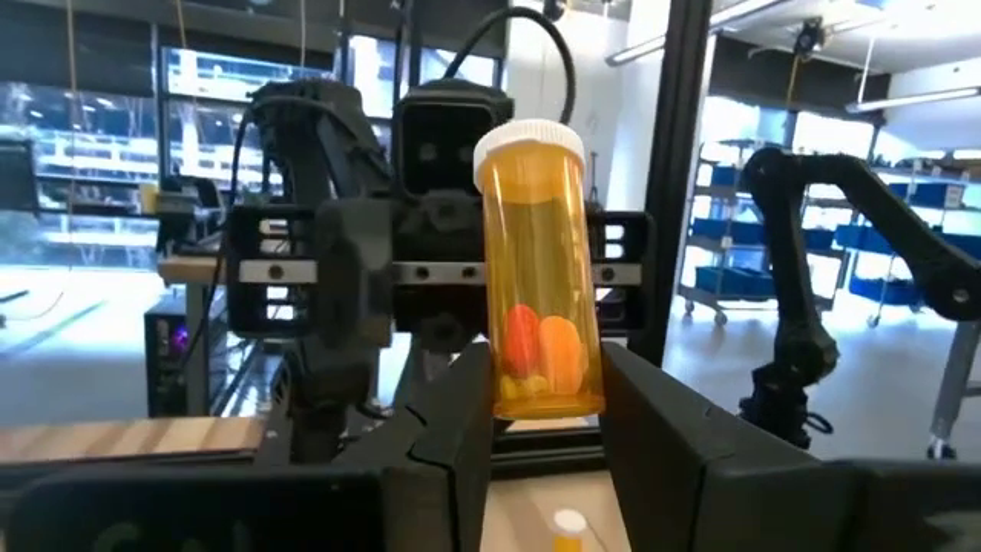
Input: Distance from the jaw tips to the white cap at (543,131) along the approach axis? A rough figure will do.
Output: Measured along the approach axis, the fingertips are short of the white cap at (543,131) by 1in.
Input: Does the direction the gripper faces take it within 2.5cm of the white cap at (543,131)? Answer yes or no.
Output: No
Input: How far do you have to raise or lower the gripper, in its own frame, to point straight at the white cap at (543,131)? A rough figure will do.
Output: The up/down move of the end effector in its own frame that lines it up with the white cap at (543,131) is 2in up.
